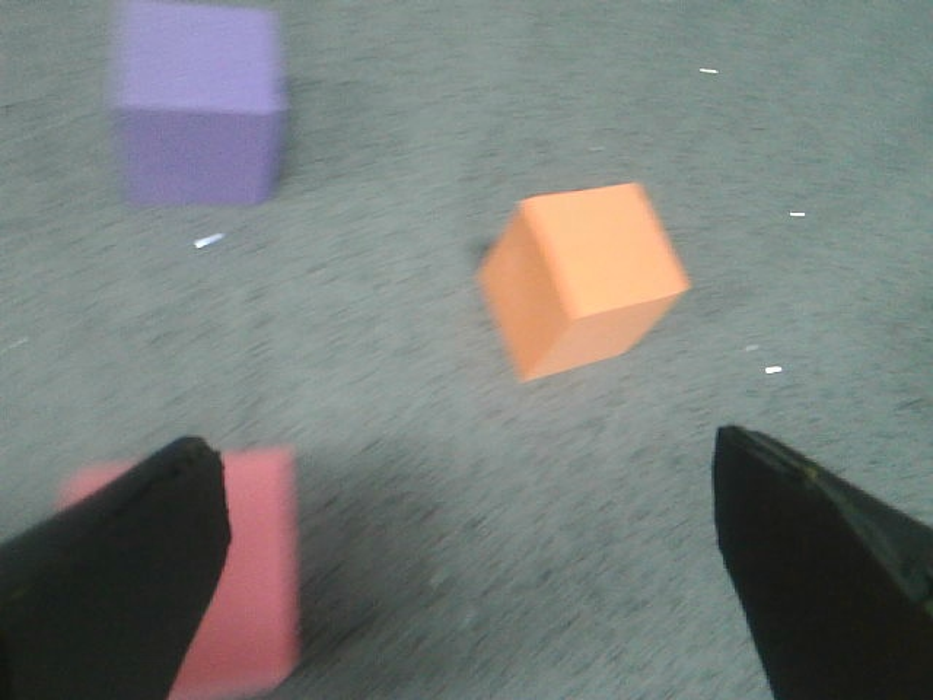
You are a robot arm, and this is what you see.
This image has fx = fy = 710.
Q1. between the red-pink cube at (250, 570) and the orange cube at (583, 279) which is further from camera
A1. the orange cube

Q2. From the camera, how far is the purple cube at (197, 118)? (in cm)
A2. 28.4 centimeters

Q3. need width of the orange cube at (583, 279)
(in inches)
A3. 3.4 inches

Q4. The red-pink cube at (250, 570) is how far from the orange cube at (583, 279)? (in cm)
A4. 16.6 centimeters

